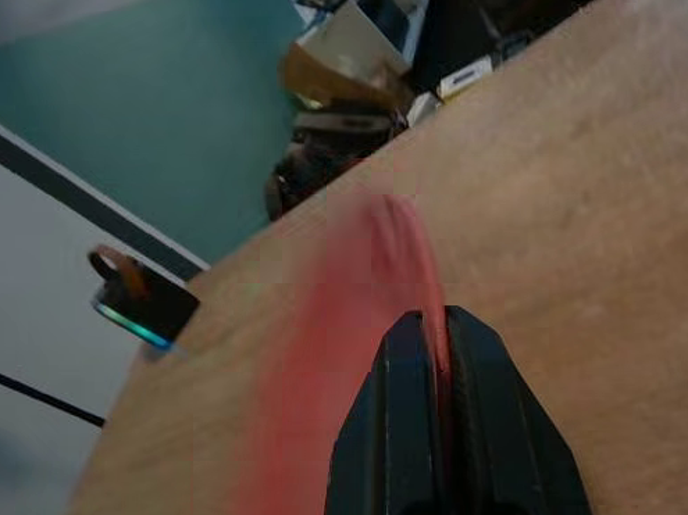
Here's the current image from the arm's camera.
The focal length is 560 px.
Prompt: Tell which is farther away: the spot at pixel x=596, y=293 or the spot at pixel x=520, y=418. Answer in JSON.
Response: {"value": "spot at pixel x=596, y=293"}

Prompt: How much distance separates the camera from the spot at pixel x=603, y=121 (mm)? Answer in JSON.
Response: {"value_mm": 296}

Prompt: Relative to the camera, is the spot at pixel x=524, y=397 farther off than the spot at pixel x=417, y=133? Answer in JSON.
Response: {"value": false}

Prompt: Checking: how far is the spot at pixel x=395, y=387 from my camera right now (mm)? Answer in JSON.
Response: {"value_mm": 78}

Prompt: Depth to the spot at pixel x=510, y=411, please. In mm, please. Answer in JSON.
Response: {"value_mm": 75}

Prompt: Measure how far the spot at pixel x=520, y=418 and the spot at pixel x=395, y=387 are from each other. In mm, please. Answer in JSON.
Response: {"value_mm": 17}

